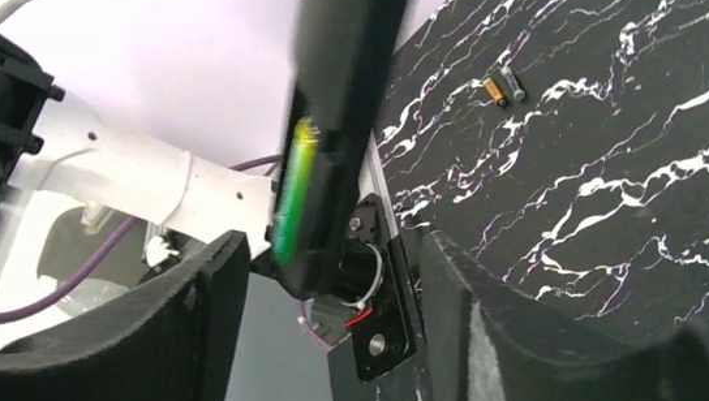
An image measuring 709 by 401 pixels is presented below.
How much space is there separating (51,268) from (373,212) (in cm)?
139.0

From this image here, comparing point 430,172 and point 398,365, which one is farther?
point 430,172

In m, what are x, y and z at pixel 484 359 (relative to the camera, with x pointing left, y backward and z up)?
(-0.016, -0.071, -0.020)

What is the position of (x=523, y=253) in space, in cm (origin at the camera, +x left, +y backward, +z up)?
(-13.5, -45.1, -4.2)

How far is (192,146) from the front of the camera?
0.824 metres

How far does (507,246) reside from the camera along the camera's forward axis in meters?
0.466

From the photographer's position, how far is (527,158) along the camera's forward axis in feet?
1.593

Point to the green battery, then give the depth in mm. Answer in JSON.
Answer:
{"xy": [295, 190], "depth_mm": 132}

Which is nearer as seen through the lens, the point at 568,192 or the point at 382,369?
the point at 568,192

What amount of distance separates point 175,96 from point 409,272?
0.417m

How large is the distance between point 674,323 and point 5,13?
0.414m

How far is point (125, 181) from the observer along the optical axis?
41.5 cm

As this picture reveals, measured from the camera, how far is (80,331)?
0.271ft

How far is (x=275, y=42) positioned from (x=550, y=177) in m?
0.415

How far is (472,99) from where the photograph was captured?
0.572 meters

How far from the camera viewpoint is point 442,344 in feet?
0.342

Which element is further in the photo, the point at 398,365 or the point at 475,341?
the point at 398,365

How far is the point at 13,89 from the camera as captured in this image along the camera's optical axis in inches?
14.57
